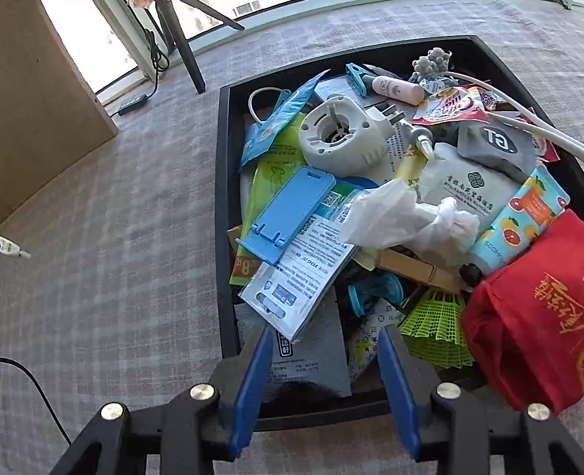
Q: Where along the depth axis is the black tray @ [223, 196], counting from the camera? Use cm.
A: approx. 27.0 centimetres
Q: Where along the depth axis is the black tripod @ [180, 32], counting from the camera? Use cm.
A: approx. 37.8 centimetres
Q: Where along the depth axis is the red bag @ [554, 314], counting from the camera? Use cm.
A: approx. 12.1 centimetres
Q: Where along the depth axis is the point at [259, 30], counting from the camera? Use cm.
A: approx. 49.9 centimetres
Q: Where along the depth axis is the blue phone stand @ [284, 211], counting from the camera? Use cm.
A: approx. 22.2 centimetres
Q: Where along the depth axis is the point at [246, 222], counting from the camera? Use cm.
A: approx. 24.0 centimetres
